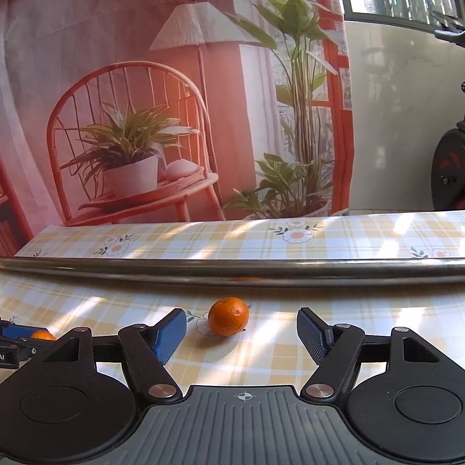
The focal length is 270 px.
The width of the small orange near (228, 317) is 3.5 centimeters.
